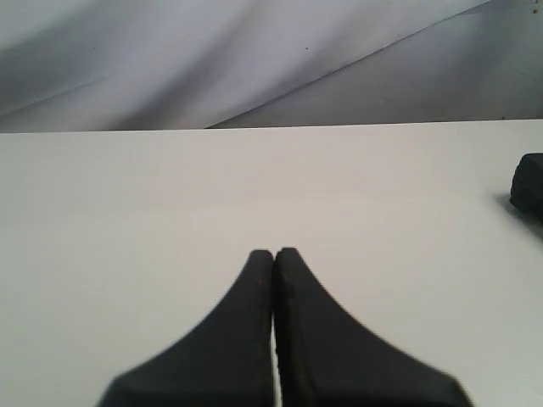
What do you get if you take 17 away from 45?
Taking 17 away from 45 leaves 28.
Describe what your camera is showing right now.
I see a mostly bare, pale tabletop with a dark object partly in view at the right edge, pale draped material behind the table, and my dark gripper fingers at the bottom.
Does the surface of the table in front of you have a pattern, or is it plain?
The tabletop is plain and pale, with no obvious pattern.
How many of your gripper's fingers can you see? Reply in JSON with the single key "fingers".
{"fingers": 2}
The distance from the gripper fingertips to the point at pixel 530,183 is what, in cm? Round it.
43
